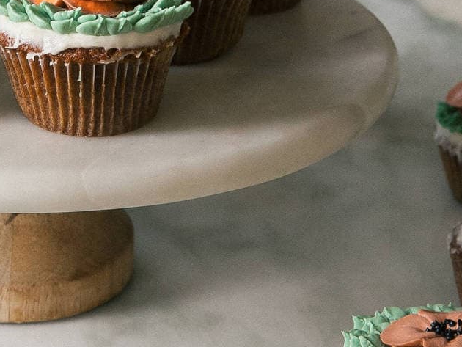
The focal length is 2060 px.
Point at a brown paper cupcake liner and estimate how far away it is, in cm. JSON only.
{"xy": [87, 86], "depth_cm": 80.8}
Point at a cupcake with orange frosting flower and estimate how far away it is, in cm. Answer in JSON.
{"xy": [87, 45], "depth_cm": 82.7}
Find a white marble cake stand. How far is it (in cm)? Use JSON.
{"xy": [42, 171], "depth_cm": 78.3}
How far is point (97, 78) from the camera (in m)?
0.809
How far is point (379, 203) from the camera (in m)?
0.979
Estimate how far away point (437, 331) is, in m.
0.782
